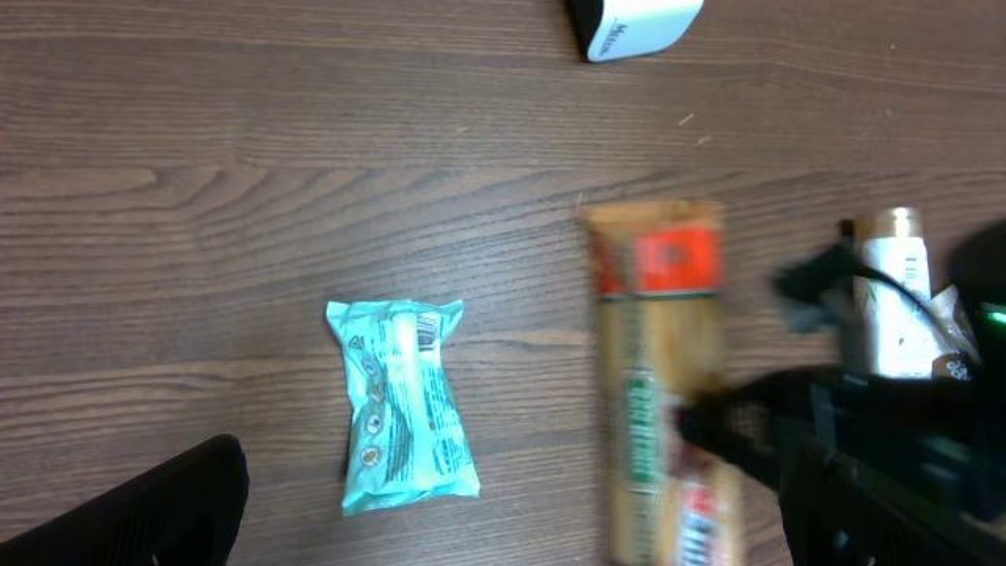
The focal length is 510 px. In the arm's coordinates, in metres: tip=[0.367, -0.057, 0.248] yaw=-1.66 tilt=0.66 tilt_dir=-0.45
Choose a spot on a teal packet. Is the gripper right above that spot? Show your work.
Teal packet: pixel (411, 455)
Where the gripper would land: (404, 395)
Error right in the image ≈ 0.005 m
Error up in the image ≈ -0.035 m
Image right, in the arm's axes = (cos(yaw), sin(yaw)) = (cos(-1.66), sin(-1.66)) = (-0.089, -0.996)
Image up, in the arm's axes = (-sin(yaw), cos(yaw)) = (0.996, -0.089)
Move = error right × image right + error up × image up = 0.005 × (-0.089, -0.996) + (-0.035) × (0.996, -0.089) = (-0.035, -0.002) m
New position = tip + move = (0.367, -0.057) + (-0.035, -0.002) = (0.332, -0.059) m
Length of the move = √((-0.035)² + (-0.002)²) = 0.035 m
Lined up (within 0.02 m)? 0.035 ≥ 0.02, so no
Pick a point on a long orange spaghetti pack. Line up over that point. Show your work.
Long orange spaghetti pack: pixel (654, 238)
Where the gripper would land: (404, 395)
Error right in the image ≈ 0.168 m
Error up in the image ≈ 0.109 m
Image right, in the arm's axes = (cos(yaw), sin(yaw)) = (cos(-1.66), sin(-1.66)) = (-0.089, -0.996)
Image up, in the arm's axes = (-sin(yaw), cos(yaw)) = (0.996, -0.089)
Move = error right × image right + error up × image up = 0.168 × (-0.089, -0.996) + 0.109 × (0.996, -0.089) = (0.094, -0.177) m
New position = tip + move = (0.367, -0.057) + (0.094, -0.177) = (0.461, -0.234) m
Length of the move = √(0.094² + (-0.177)²) = 0.200 m
Lined up before the move (within 0.02 m)? 0.200 ≥ 0.02, so no
